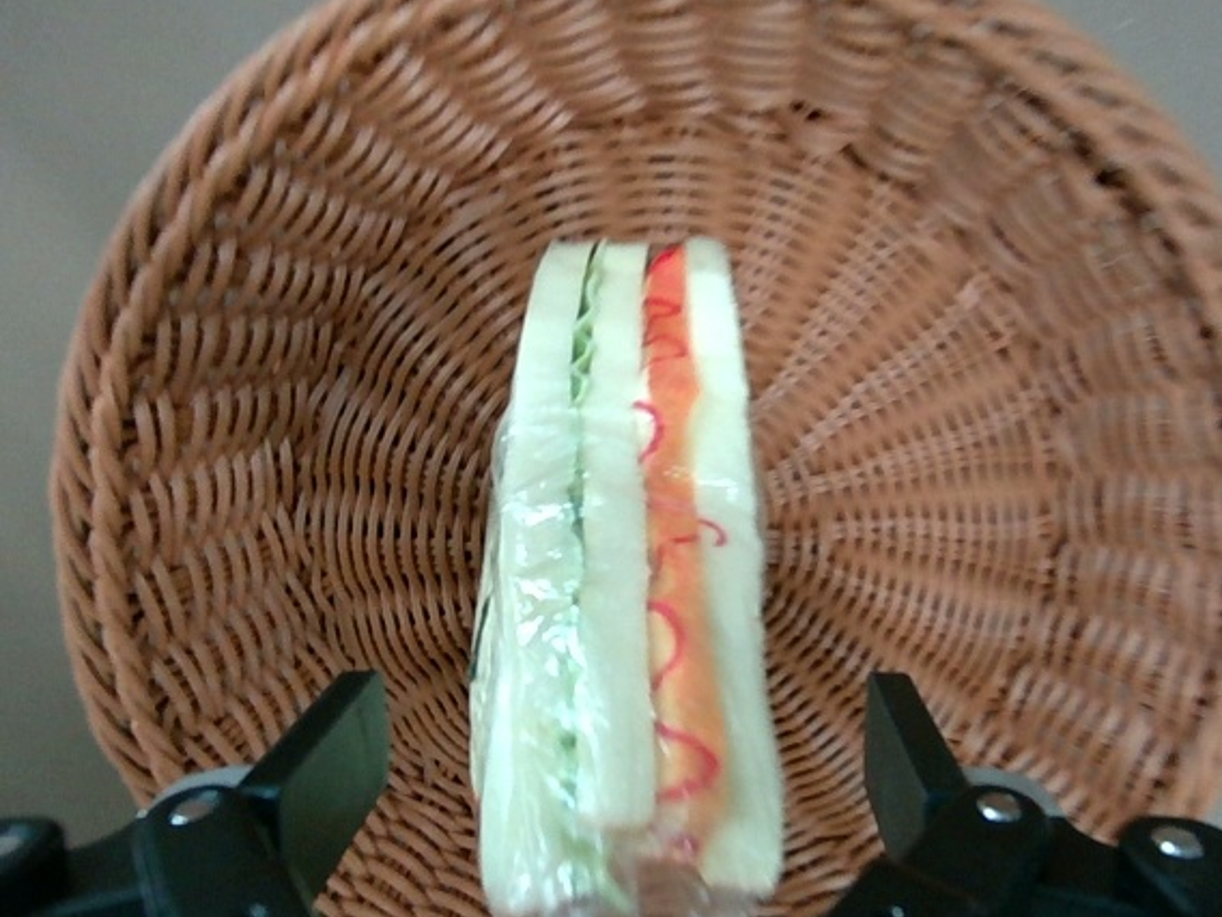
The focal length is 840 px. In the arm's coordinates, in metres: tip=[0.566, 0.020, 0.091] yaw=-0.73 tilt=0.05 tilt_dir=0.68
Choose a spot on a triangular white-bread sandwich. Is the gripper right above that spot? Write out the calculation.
Triangular white-bread sandwich: pixel (629, 603)
Spot straight below the gripper: (632, 687)
Gap right in the image ~ 0.000 m
Gap up in the image ~ 0.021 m
Image right, in the arm's axes = (cos(yaw), sin(yaw)) = (cos(-0.73), sin(-0.73)) = (0.745, -0.667)
Image up, in the arm's axes = (-sin(yaw), cos(yaw)) = (0.667, 0.745)
Move = gap right * image right + gap up * image up = 0.000 * (0.745, -0.667) + 0.021 * (0.667, 0.745) = (0.014, 0.016) m
Target = tip + move = (0.566, 0.020) + (0.014, 0.016) = (0.580, 0.036) m
Length of the move = sqrt(0.014**2 + 0.016**2) = 0.021 m
Lined up (within 0.02 m)? 0.021 >= 0.02, so no
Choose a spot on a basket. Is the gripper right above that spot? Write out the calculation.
Basket: pixel (1012, 323)
Spot straight below the gripper: (632, 687)
Gap right in the image ~ 0.102 m
Gap up in the image ~ 0.070 m
Image right, in the arm's axes = (cos(yaw), sin(yaw)) = (cos(-0.73), sin(-0.73)) = (0.745, -0.667)
Image up, in the arm's axes = (-sin(yaw), cos(yaw)) = (0.667, 0.745)
Move = gap right * image right + gap up * image up = 0.102 * (0.745, -0.667) + 0.070 * (0.667, 0.745) = (0.123, -0.016) m
Target = tip + move = (0.566, 0.020) + (0.123, -0.016) = (0.689, 0.004) m
Length of the move = sqrt(0.123**2 + (-0.016)**2) = 0.124 m
Lined up (within 0.02 m)? 0.124 >= 0.02, so no
